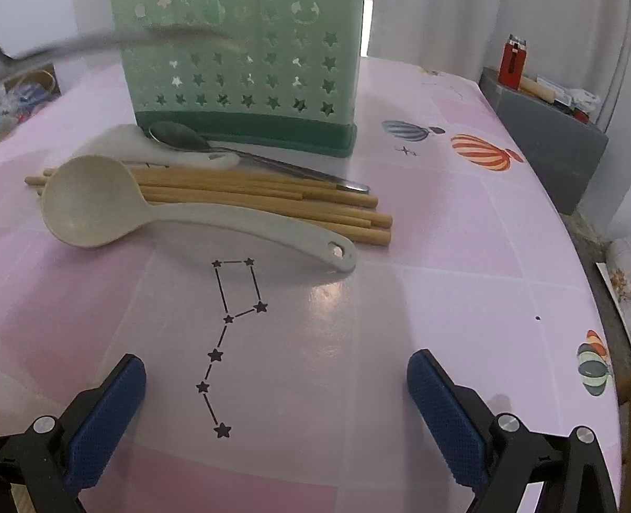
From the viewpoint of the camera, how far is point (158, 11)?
15.1 centimetres

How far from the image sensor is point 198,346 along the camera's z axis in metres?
0.12

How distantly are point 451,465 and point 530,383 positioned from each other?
71 millimetres

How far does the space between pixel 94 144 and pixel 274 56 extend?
6.99 inches

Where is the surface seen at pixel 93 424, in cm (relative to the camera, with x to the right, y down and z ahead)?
(-5.6, 4.4, 6.0)

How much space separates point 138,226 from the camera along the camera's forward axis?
0.471ft

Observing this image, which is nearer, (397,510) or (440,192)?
(397,510)

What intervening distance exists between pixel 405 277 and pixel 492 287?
0.162 ft

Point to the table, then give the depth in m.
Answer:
(304, 342), 0.122 m

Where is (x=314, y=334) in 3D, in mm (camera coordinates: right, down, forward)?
(0, 30, 124)

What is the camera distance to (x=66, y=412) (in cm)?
5.9

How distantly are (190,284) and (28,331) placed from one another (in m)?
0.09

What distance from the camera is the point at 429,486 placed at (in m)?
0.09

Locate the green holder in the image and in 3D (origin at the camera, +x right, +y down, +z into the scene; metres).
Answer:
[241, 54], at (-0.043, -0.131, 0.174)

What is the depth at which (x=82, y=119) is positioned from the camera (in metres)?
0.27

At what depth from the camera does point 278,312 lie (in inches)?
5.10

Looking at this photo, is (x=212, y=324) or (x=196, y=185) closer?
(x=212, y=324)

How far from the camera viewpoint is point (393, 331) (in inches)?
5.03

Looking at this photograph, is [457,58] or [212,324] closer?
[212,324]
